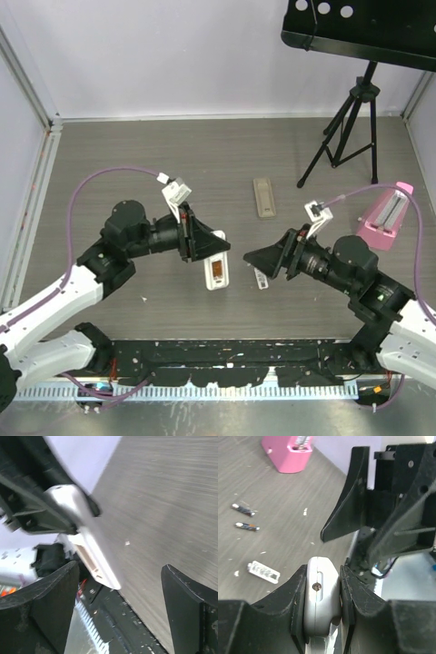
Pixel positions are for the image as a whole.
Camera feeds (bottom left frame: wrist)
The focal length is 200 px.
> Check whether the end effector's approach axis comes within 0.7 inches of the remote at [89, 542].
Nope.
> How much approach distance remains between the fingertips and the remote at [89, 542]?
It's 4.2 centimetres.
